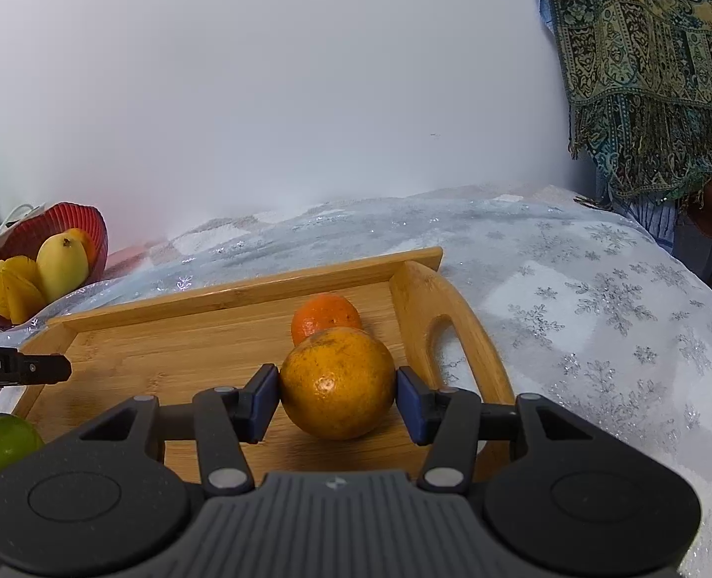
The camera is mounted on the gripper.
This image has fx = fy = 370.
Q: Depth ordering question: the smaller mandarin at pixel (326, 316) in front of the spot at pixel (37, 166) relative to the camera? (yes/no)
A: yes
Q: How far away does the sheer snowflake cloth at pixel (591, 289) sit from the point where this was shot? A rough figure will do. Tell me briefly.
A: About 10 inches from the camera.
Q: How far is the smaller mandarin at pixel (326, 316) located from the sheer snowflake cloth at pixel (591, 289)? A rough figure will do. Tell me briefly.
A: 8 inches or so.
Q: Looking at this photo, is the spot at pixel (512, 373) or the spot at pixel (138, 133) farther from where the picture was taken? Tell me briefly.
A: Probably the spot at pixel (138, 133).
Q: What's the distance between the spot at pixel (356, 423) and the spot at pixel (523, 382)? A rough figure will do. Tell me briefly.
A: roughly 4 inches
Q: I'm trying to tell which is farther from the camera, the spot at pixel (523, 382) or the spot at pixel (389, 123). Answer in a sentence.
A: It's the spot at pixel (389, 123).
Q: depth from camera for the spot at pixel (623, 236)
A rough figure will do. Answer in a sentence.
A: The camera is 12 inches from the spot at pixel (623, 236).
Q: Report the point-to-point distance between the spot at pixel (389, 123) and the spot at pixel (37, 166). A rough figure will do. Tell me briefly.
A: Straight line: 25 inches.
